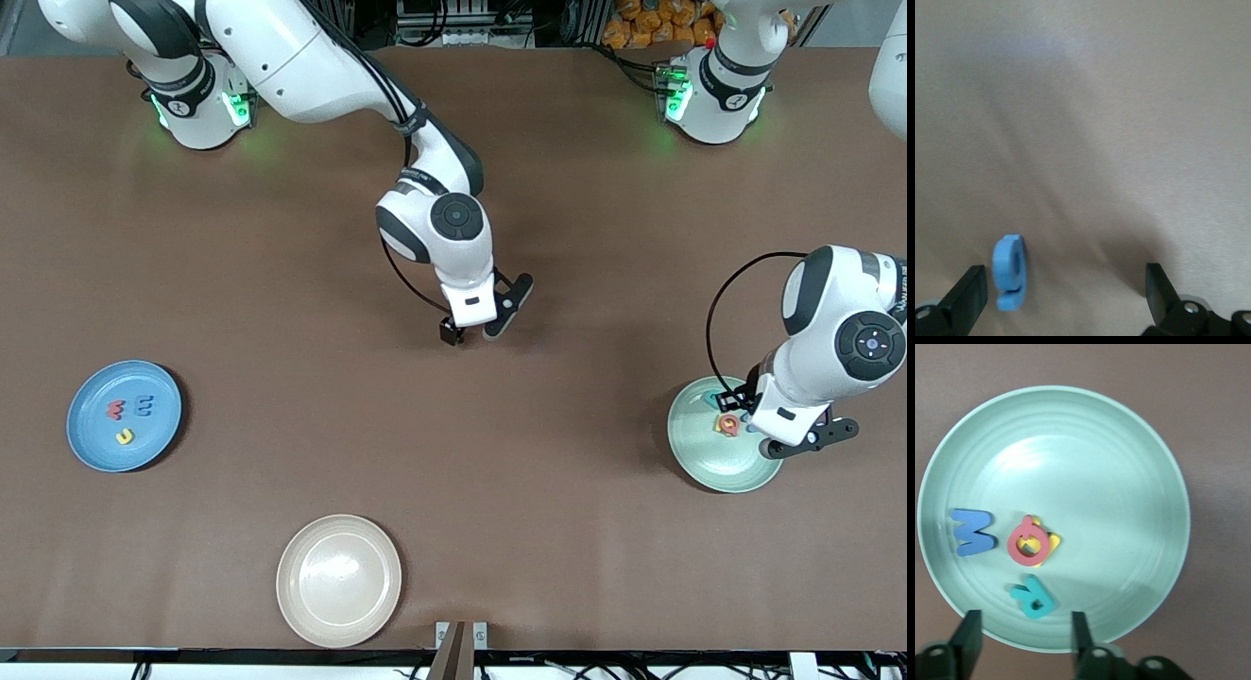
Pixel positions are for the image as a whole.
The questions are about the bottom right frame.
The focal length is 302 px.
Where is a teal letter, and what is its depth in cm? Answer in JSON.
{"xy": [1033, 596], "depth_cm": 24.5}
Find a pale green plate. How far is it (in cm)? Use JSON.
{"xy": [1134, 472], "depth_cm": 22.2}
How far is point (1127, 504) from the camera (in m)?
0.231
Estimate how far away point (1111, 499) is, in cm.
23.2
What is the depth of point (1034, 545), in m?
0.238
